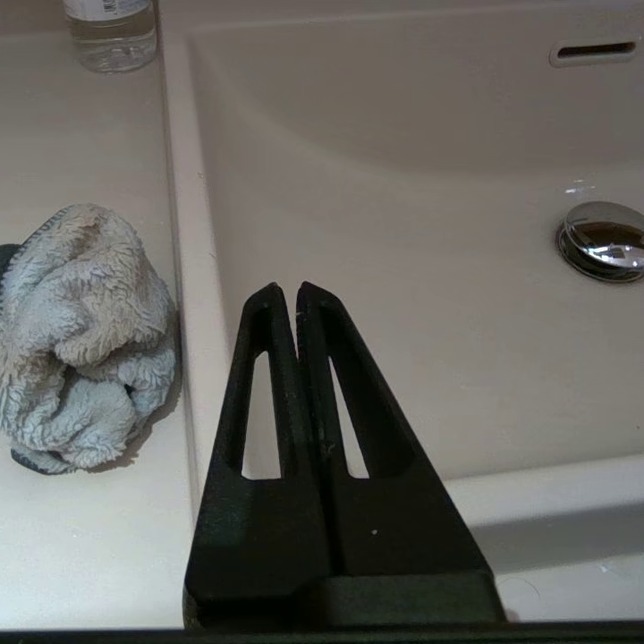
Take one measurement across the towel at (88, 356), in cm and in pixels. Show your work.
Physical size ≈ 8.0 cm
Edge pixels: (1, 278), (152, 413)
Size in pixels = √((152 − 1)² + (413 − 278)²) = 203 px
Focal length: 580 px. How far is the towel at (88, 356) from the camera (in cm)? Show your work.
Depth = focal length × physical size ÷ size in pixels = 580 × 8.0 ÷ 203 = 22.9 cm
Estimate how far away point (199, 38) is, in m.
0.382
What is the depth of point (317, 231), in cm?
37.6
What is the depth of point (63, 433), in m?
0.224
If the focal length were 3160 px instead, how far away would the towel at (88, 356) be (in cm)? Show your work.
Depth = focal length × physical size ÷ size in pixels = 3160 × 8.0 ÷ 203 = 124.5 cm
